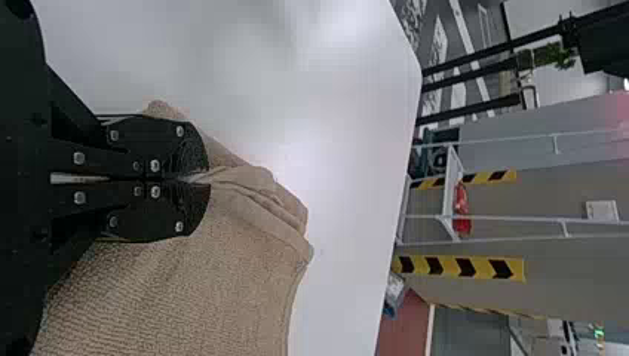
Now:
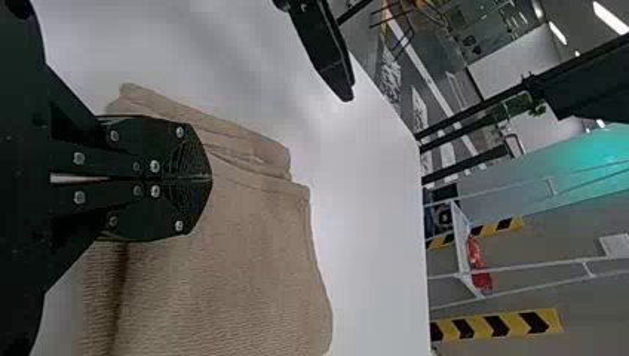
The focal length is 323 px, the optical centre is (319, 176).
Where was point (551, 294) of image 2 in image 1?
[523, 247]
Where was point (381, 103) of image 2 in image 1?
[389, 17]
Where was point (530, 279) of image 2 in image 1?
[508, 231]
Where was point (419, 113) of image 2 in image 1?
[438, 47]
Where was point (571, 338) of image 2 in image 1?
[530, 287]
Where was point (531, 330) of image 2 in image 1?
[496, 275]
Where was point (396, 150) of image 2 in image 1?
[395, 75]
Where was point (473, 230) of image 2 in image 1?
[465, 177]
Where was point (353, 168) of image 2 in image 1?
[338, 85]
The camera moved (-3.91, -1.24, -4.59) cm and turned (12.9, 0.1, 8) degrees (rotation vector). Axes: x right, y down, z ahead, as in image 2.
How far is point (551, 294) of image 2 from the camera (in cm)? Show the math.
In image 1: (523, 247)
Lens distortion: small
Corrected for the turn = (523, 247) rotated by (-12.9, -0.1, -8) degrees = (550, 296)
Shift in y = 296 - 294 = 2 px, too small to triangulate
Estimated depth: about 170.1 cm
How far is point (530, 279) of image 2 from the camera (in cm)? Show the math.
In image 1: (508, 231)
Lens distortion: small
Corrected for the turn = (508, 231) rotated by (-12.9, -0.1, -8) degrees = (529, 280)
Shift in x = 529 - 530 = -1 px, too small to triangulate
Estimated depth: about 182.4 cm
